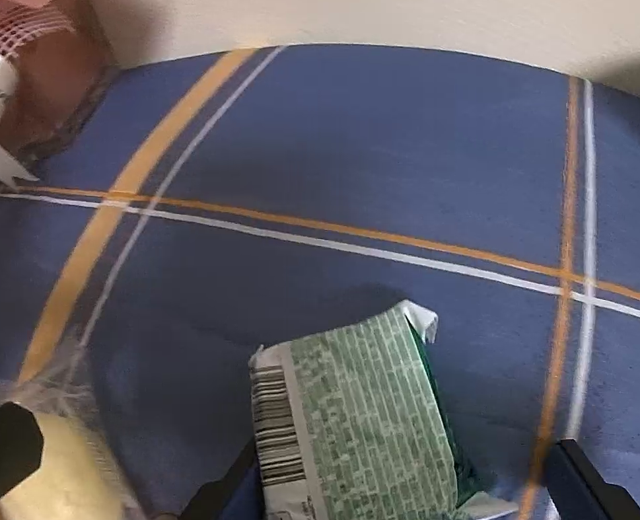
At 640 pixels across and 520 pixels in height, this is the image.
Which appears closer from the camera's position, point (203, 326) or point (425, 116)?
point (203, 326)

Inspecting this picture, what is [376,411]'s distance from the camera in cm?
9.5

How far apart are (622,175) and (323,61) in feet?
0.599

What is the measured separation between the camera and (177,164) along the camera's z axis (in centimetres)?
20.8

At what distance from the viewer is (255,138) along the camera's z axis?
0.666 feet

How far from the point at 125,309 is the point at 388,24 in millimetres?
215

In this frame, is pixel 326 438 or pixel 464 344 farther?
pixel 464 344

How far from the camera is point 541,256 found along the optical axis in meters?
0.133

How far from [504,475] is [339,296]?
0.266 ft

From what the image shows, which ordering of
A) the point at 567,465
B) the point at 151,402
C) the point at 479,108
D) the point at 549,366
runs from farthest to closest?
the point at 479,108 > the point at 151,402 > the point at 549,366 > the point at 567,465

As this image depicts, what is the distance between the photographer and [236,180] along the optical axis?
7.41 inches

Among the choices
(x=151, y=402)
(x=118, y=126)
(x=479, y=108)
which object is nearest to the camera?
(x=151, y=402)

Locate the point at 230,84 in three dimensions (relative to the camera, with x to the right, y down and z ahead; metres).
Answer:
(-0.062, -0.114, 0.244)

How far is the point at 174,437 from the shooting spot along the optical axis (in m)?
0.129

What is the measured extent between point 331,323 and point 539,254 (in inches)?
3.14

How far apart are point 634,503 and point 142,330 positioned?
0.573ft

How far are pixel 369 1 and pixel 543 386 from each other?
0.233 m

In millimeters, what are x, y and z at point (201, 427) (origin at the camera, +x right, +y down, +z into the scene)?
(-43, 55, 129)

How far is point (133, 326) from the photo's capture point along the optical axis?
15.9 centimetres

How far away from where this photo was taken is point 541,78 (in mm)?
193

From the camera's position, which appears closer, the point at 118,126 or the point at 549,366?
the point at 549,366

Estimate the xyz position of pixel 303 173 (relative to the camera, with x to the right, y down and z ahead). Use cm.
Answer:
(-0.8, -3.9, 18.0)

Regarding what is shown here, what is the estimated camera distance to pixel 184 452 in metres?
0.125
